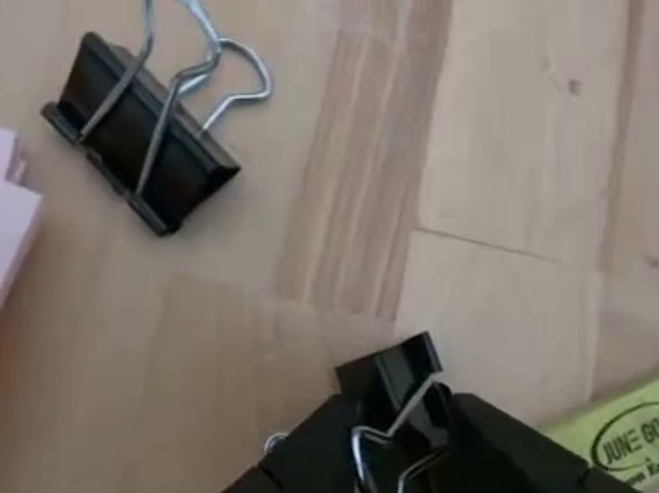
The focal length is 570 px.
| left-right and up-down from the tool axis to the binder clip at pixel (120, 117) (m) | left 0.05 / up 0.05 |
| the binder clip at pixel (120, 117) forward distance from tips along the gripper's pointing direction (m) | 0.02 |
